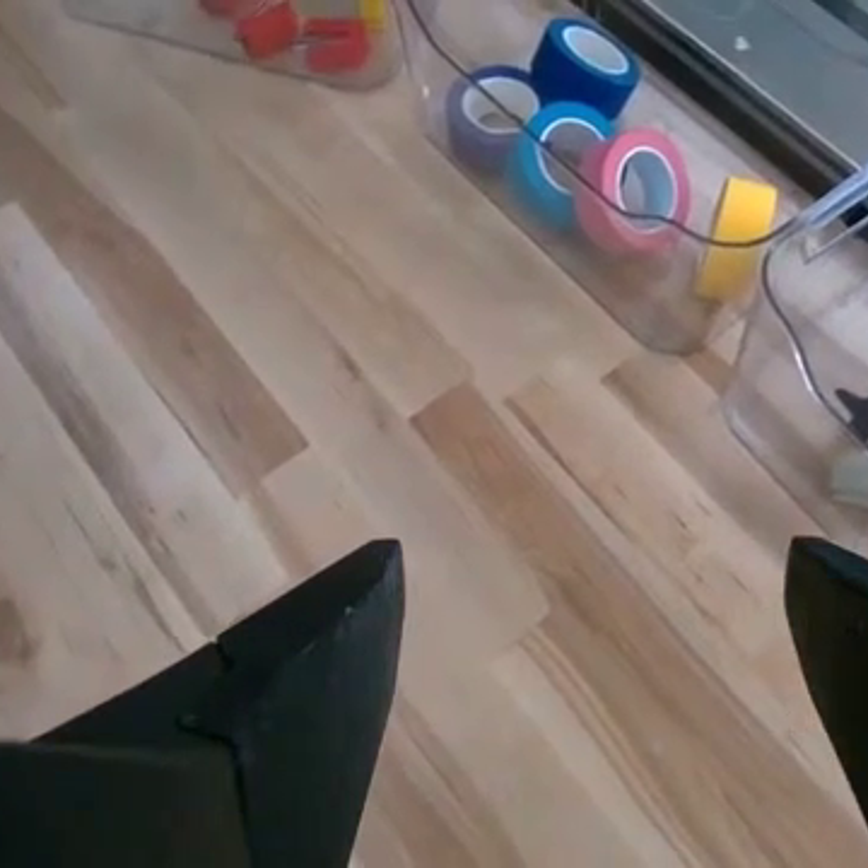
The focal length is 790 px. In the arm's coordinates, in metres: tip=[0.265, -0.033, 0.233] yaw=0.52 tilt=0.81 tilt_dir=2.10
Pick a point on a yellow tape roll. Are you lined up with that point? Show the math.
Yellow tape roll: pixel (746, 206)
Where the gripper would land if lowered straight down: (557, 732)
Gap right in the picture ≈ 0.093 m
Gap up in the picture ≈ 0.235 m
Picture right, in the arm's axes = (cos(yaw), sin(yaw)) = (cos(0.52), sin(0.52)) = (0.868, 0.497)
Picture up, in the arm's axes = (-sin(yaw), cos(yaw)) = (-0.497, 0.868)
Move = gap right · picture right + gap up · picture up = 0.093 · (0.868, 0.497) + 0.235 · (-0.497, 0.868) = (-0.036, 0.250) m
New position = tip + move = (0.265, -0.033) + (-0.036, 0.250) = (0.229, 0.217) m
Distance to move = √((-0.036)² + 0.250²) = 0.253 m
Lined up (within 0.02 m)? 0.253 ≥ 0.02, so no
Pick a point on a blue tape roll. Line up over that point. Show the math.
Blue tape roll: pixel (584, 71)
Where the gripper would land if lowered straight down: (557, 732)
Gap right in the picture ≈ 0.018 m
Gap up in the picture ≈ 0.345 m
Picture right, in the arm's axes = (cos(yaw), sin(yaw)) = (cos(0.52), sin(0.52)) = (0.868, 0.497)
Picture up, in the arm's axes = (-sin(yaw), cos(yaw)) = (-0.497, 0.868)
Move = gap right · picture right + gap up · picture up = 0.018 · (0.868, 0.497) + 0.345 · (-0.497, 0.868) = (-0.156, 0.308) m
New position = tip + move = (0.265, -0.033) + (-0.156, 0.308) = (0.109, 0.275) m
Distance to move = √((-0.156)² + 0.308²) = 0.345 m
Lined up before the move (within 0.02 m)? 0.345 ≥ 0.02, so no
